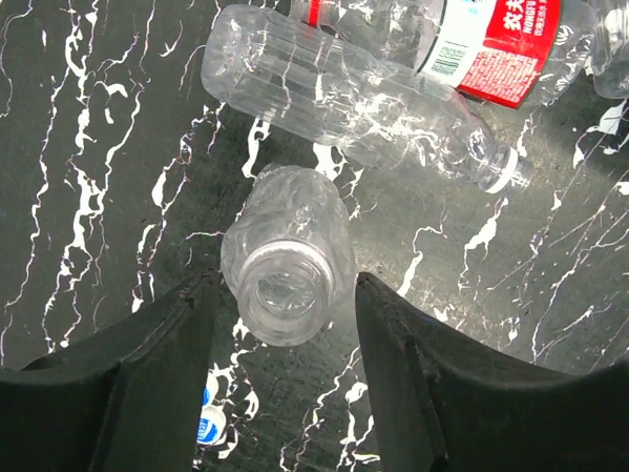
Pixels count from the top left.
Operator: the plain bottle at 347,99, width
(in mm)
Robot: 60 millimetres
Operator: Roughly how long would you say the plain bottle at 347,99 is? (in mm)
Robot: 209 millimetres
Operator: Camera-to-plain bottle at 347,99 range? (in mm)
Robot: 260 millimetres
